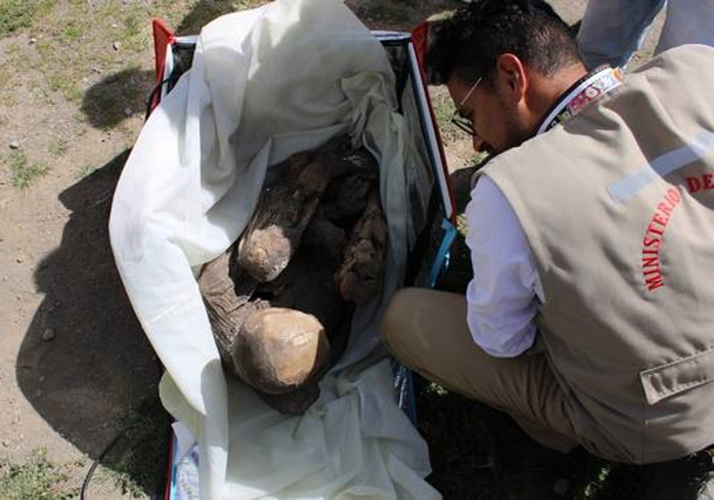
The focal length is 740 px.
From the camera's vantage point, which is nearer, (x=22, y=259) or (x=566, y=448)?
(x=566, y=448)

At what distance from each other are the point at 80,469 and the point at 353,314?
1.14 m

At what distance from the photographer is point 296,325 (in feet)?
7.77

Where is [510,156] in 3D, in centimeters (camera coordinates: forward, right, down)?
(177, 37, -22)

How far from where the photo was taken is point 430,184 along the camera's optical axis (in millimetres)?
2887

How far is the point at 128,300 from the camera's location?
3.09m

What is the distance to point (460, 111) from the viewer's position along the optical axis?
2.29 metres

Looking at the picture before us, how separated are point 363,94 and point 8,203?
167 cm

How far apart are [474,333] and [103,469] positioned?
1.47 metres

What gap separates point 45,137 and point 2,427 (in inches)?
56.9

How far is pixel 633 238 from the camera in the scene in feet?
5.58

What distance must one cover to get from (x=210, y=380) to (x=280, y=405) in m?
0.26

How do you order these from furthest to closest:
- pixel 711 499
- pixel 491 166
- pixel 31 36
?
pixel 31 36
pixel 711 499
pixel 491 166

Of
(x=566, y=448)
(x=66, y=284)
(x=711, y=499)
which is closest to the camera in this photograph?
(x=711, y=499)

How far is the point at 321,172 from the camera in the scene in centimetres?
283

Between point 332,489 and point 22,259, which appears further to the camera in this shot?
point 22,259

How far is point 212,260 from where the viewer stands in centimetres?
274

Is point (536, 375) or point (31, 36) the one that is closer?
point (536, 375)

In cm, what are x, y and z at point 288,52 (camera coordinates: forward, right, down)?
(287, -26, -77)

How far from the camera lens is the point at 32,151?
350 cm

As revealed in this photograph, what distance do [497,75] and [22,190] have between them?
231cm

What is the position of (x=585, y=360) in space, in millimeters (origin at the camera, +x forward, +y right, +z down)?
(1936, 597, 288)

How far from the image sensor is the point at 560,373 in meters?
2.07
